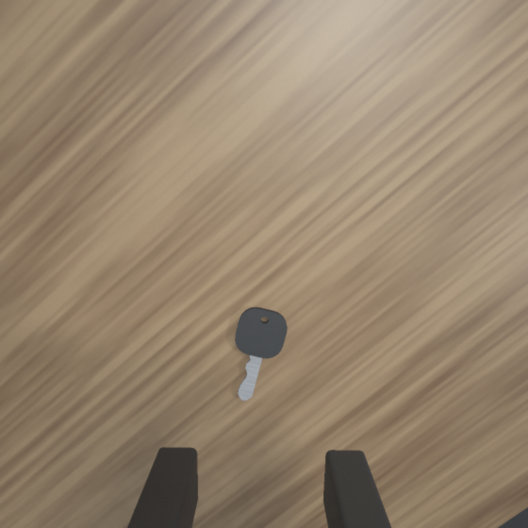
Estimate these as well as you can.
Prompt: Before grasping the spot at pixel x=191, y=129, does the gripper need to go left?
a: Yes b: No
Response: a

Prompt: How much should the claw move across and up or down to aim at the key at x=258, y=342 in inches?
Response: 0.1 inches to the left, 0.5 inches up

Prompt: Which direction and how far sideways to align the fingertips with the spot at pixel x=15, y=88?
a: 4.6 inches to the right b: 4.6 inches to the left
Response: b

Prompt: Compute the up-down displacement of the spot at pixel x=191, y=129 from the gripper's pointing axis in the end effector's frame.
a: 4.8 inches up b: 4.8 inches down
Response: a

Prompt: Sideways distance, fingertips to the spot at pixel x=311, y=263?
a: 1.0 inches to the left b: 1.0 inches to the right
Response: b

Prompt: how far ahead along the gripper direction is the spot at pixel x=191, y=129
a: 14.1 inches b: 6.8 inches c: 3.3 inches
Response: c

